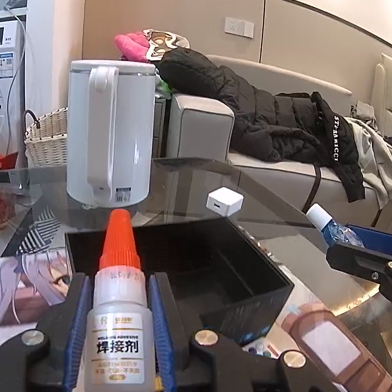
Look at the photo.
Question: how far point 8,154 from the white kettle at pixel 110,137
Answer: roughly 102.1 centimetres

Question: What's the camera-distance offset of point 122,36 beyond the black open box at pixel 237,284?
Answer: By about 90.6 centimetres.

Question: Could you figure out which of the white kettle at pixel 110,137 and the white charger cube at pixel 223,201 is farther away?
Answer: It's the white charger cube.

Question: Camera-to-white glue bottle at pixel 117,338 range?
Answer: Depth: 9.1 centimetres.

Question: Determine whether point 121,37 is positioned at a distance of less than 170 centimetres from the camera. True or false?
Answer: True

Question: What depth does the camera see point 55,196 at?
Answer: It's 44.4 centimetres away.

